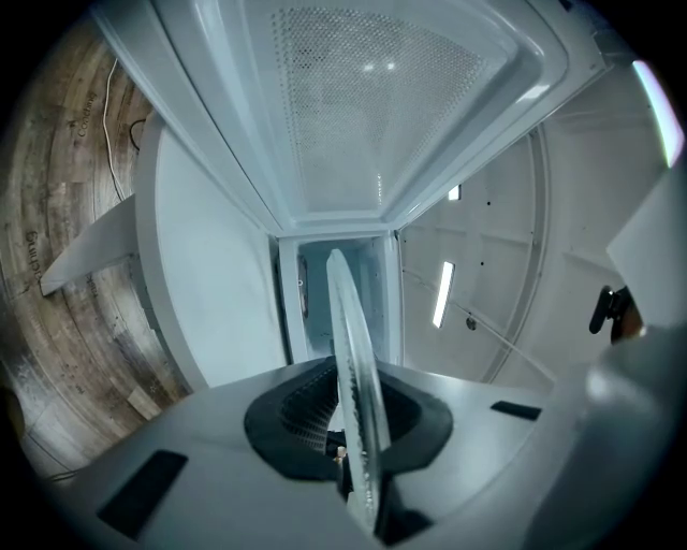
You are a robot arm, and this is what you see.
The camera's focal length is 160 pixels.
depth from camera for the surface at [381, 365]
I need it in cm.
8.7 centimetres.

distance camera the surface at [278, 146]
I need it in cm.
10.3 centimetres.

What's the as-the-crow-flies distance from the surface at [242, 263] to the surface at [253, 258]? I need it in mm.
37 millimetres.

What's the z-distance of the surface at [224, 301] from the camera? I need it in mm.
146 millimetres.

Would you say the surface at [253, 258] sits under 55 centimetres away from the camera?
Yep.

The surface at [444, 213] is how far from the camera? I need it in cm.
331.9 centimetres.

